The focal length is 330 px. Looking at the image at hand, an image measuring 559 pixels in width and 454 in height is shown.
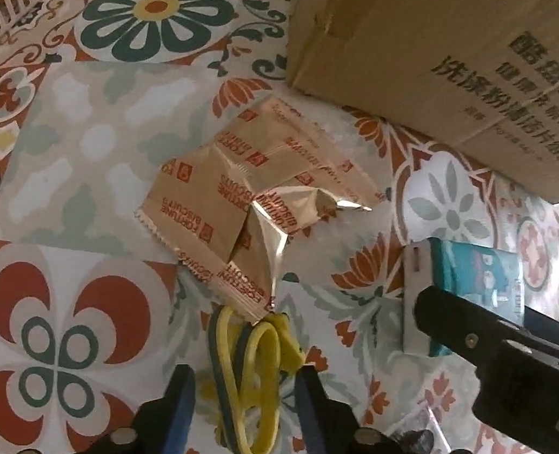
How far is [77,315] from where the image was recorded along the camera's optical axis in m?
0.111

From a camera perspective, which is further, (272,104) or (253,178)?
(272,104)

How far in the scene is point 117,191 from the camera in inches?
5.02

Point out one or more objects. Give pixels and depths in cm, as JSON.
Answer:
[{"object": "gold biscuit wrapper", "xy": [254, 205], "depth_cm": 10.5}]

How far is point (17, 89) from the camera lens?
0.412 feet

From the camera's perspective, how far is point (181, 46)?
15.4cm

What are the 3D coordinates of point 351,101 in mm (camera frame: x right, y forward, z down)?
(36, 156, -64)

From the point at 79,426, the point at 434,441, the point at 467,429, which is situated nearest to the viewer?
the point at 79,426

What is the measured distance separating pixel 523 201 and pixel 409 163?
0.116 metres

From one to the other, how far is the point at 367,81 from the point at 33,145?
0.156 metres

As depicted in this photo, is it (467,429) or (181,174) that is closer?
(181,174)

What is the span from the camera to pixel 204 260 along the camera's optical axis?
117 mm

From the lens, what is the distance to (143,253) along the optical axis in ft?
0.409

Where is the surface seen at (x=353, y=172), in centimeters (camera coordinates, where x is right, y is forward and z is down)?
(3.1, 13.5, -2.3)

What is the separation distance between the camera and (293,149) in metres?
0.120

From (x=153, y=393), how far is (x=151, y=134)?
0.111 meters

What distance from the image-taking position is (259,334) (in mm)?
106

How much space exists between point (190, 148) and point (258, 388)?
10.3 cm
